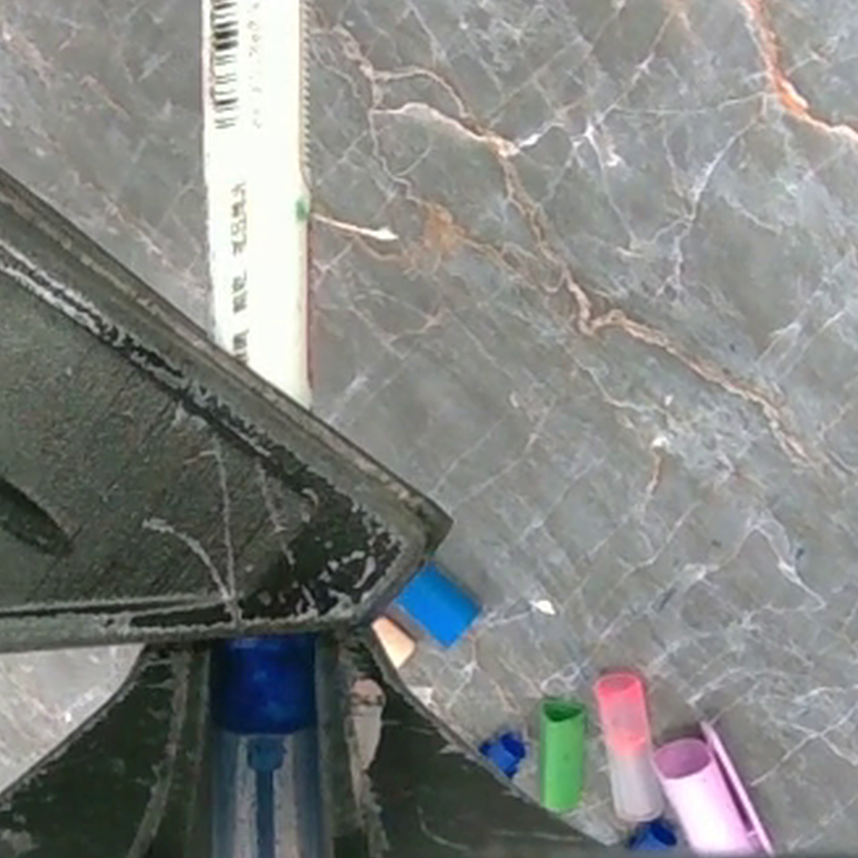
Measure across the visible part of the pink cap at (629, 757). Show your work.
Physical span ≈ 4.2 cm
Edge pixels: (616, 671), (640, 819)
Span in pixels = √((640 - 616)² + (819 - 671)²) = 150 px
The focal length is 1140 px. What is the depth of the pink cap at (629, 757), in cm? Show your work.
Distance from the camera = focal length · physical span / span in pixels = 1140 · 4.2 / 150 = 31.9 cm
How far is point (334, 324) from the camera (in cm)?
32.0
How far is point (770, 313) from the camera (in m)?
0.261
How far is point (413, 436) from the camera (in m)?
0.319
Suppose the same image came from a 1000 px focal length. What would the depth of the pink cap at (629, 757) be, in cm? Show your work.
Distance from the camera = focal length · physical span / span in pixels = 1000 · 4.2 / 150 = 28.0 cm
